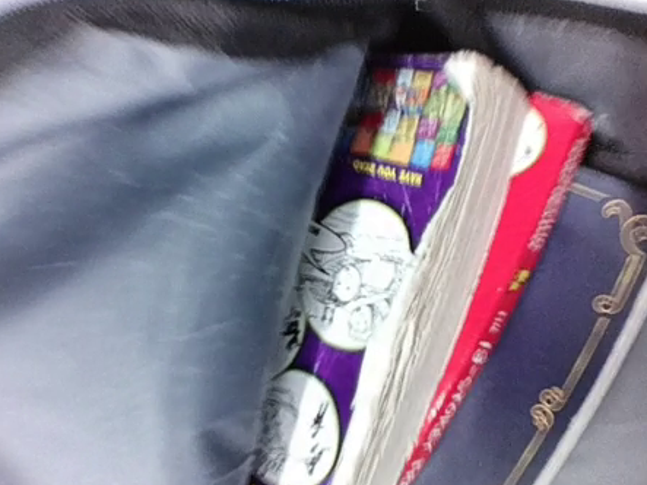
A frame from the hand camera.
Input: Estimate the true distance between the spot at pixel (x=511, y=63) and the spot at pixel (x=530, y=254).
Output: 2.5 inches
Input: How far does the camera sit from the spot at pixel (x=339, y=415)?
Output: 5.5 inches
Input: If you measured straight from the spot at pixel (x=339, y=415) to the spot at pixel (x=641, y=326) with a ruler, what would you get?
Output: 3.9 inches
Input: What's the z-distance of the spot at pixel (x=250, y=119) from the camera?
Output: 5.6 inches
Input: Depth of the spot at pixel (x=609, y=459) from the viewer?
Output: 5.1 inches
Input: The spot at pixel (x=511, y=63) — depth?
Output: 5.9 inches
